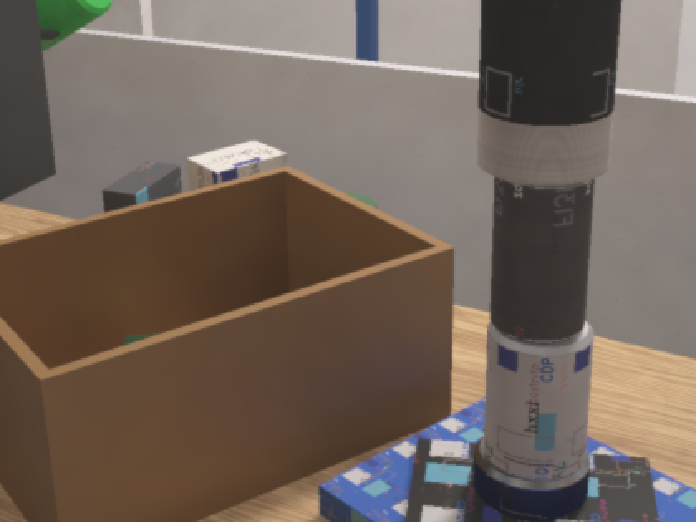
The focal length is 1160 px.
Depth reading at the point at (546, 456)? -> 85.5 centimetres or so.
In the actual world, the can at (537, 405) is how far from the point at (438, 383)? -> I'd say 22.6 centimetres.
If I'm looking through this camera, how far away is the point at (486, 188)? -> Looks like 154.0 centimetres.
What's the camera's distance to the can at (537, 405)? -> Roughly 83.8 centimetres.
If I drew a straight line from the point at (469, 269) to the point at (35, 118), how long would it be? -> The distance is about 64.4 centimetres.
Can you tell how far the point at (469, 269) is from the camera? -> I'd say 160.0 centimetres.
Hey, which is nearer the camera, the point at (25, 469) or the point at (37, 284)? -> The closer one is the point at (25, 469).
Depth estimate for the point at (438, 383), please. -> About 105.7 centimetres from the camera.
